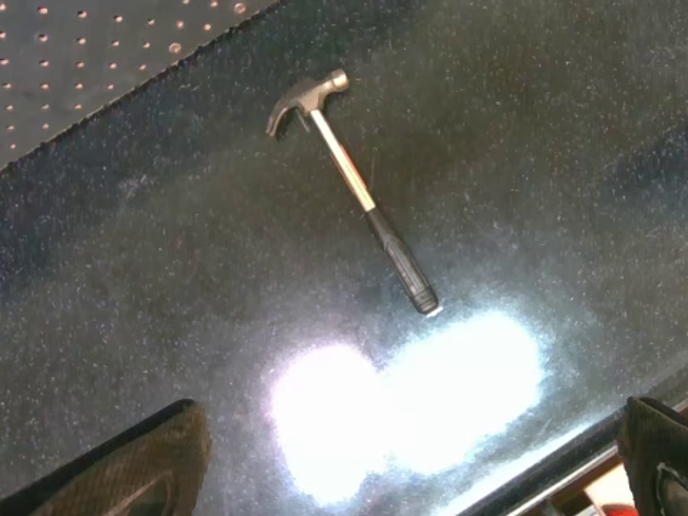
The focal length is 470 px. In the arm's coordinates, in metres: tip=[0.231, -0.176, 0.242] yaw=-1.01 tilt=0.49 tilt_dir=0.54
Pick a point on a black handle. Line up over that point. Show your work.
Black handle: pixel (422, 294)
Going straight down, the gripper lands at: (413, 304)
Offset right in the picture ≈ 0.006 m
Offset up in the picture ≈ 0.007 m
Picture right, in the arm's axes = (cos(yaw), sin(yaw)) = (cos(-1.01), sin(-1.01)) = (0.532, -0.847)
Picture up, in the arm's axes = (-sin(yaw), cos(yaw)) = (0.847, 0.532)
Move = offset right × picture right + offset up × picture up = 0.006 × (0.532, -0.847) + 0.007 × (0.847, 0.532) = (0.009, -0.001) m
Target = tip + move = (0.231, -0.176) + (0.009, -0.001) = (0.240, -0.177) m
Distance to move = √(0.009² + (-0.001)²) = 0.009 m
Lined up before moving (within 0.02 m)? 0.009 < 0.02, so yes
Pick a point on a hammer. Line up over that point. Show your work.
Hammer: pixel (307, 93)
Going straight down, the gripper lands at: (413, 304)
Offset right in the picture ≈ -0.077 m
Offset up in the picture ≈ 0.144 m
Picture right, in the arm's axes = (cos(yaw), sin(yaw)) = (cos(-1.01), sin(-1.01)) = (0.532, -0.847)
Picture up, in the arm's axes = (-sin(yaw), cos(yaw)) = (0.847, 0.532)
Move = offset right × picture right + offset up × picture up = -0.077 × (0.532, -0.847) + 0.144 × (0.847, 0.532) = (0.081, 0.142) m
Target = tip + move = (0.231, -0.176) + (0.081, 0.142) = (0.312, -0.034) m
Distance to move = √(0.081² + 0.142²) = 0.163 m
Lined up before moving (within 0.02 m)? 0.163 ≥ 0.02, so no
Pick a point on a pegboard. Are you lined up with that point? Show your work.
Pegboard: pixel (55, 55)
Going straight down, the gripper lands at: (413, 304)
Offset right in the picture ≈ -0.220 m
Offset up in the picture ≈ 0.149 m
Picture right, in the arm's axes = (cos(yaw), sin(yaw)) = (cos(-1.01), sin(-1.01)) = (0.532, -0.847)
Picture up, in the arm's axes = (-sin(yaw), cos(yaw)) = (0.847, 0.532)
Move = offset right × picture right + offset up × picture up = -0.220 × (0.532, -0.847) + 0.149 × (0.847, 0.532) = (0.009, 0.266) m
Target = tip + move = (0.231, -0.176) + (0.009, 0.266) = (0.240, 0.090) m
Distance to move = √(0.009² + 0.266²) = 0.266 m
Lined up (within 0.02 m)? 0.266 ≥ 0.02, so no
